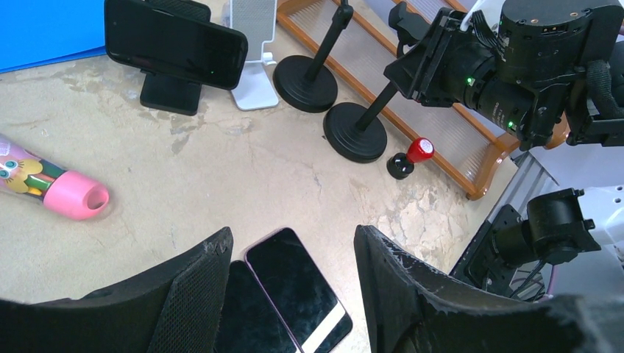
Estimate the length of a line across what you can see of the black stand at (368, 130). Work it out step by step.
Physical size: about 9.7 cm
Endpoints: (357, 104), (379, 156)
Size in the image = sqrt((379 - 357)^2 + (156 - 104)^2) = 56 px
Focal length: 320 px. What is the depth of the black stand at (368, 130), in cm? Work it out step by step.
Distance from the camera = focal length * physical size / size in the image = 320 * 9.7 / 56 = 55.4 cm
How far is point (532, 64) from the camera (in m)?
0.234
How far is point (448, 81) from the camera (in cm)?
33.0
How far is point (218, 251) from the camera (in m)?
0.122
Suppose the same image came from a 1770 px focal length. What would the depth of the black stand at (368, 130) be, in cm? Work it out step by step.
Distance from the camera = focal length * physical size / size in the image = 1770 * 9.7 / 56 = 306.6 cm
